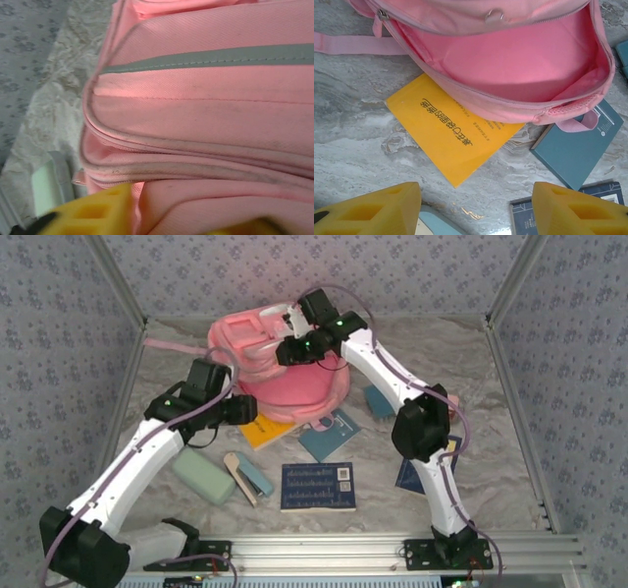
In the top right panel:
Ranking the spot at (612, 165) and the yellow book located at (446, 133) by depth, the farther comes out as the spot at (612, 165).
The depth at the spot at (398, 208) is 7.0 cm.
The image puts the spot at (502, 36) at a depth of 24.6 cm.
